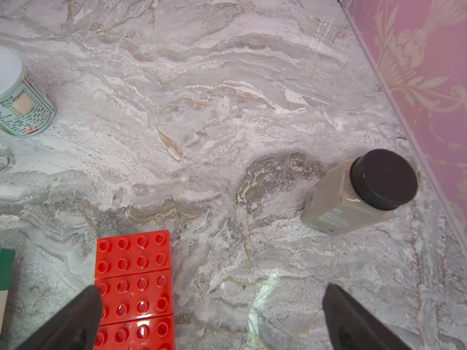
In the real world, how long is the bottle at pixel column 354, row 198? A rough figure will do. 10 cm
